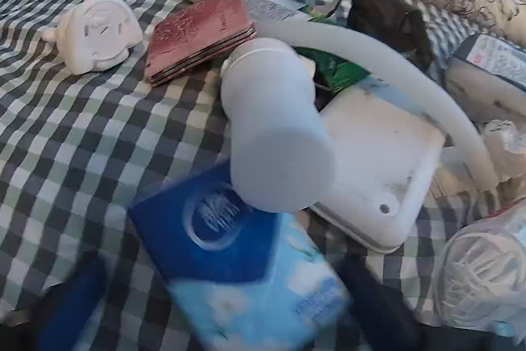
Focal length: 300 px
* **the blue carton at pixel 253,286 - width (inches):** 1.9
